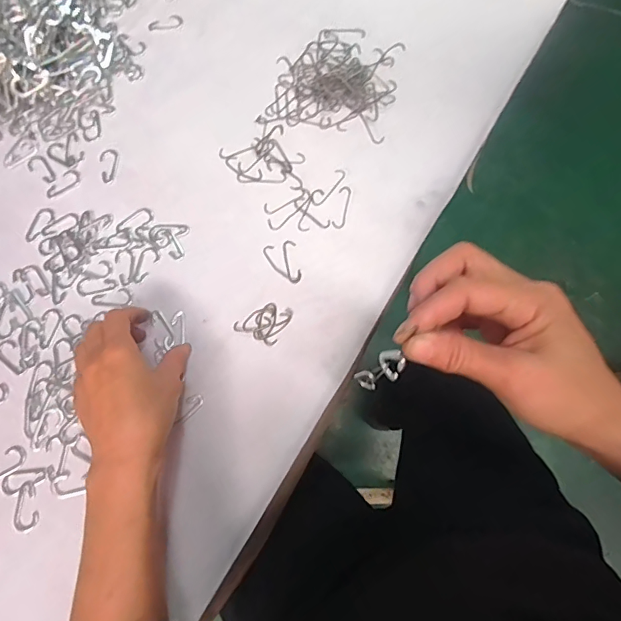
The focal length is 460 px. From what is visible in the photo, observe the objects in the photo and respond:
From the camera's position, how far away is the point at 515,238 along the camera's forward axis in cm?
138.9

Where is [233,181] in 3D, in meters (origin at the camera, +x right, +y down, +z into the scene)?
(-0.076, -0.125, 0.444)

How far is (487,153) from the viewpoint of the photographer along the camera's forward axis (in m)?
1.474

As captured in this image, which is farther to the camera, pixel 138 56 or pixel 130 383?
pixel 138 56

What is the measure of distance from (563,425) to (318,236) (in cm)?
26.4

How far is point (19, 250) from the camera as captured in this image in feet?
1.371

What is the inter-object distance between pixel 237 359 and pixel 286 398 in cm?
5.4

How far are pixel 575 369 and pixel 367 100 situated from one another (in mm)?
349

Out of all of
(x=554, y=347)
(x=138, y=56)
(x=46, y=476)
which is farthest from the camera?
(x=138, y=56)

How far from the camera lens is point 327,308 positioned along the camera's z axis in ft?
1.348

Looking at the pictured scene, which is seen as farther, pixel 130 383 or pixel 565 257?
pixel 565 257

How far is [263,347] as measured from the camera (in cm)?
39.9

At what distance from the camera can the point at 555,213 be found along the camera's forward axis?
4.355 ft

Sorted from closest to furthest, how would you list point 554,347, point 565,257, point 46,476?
point 554,347
point 46,476
point 565,257

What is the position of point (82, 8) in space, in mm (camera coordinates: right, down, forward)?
(-241, -319, 478)

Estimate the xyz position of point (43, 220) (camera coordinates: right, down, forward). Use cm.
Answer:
(-25.4, -8.6, 42.7)

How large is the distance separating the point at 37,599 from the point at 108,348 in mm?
204

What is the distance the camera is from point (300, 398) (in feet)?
1.259

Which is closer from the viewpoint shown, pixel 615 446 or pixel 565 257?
pixel 615 446

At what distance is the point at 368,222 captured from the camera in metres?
0.436

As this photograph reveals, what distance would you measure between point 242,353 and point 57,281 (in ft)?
0.603

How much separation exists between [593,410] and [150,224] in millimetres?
373

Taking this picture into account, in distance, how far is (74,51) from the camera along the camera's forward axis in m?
0.468
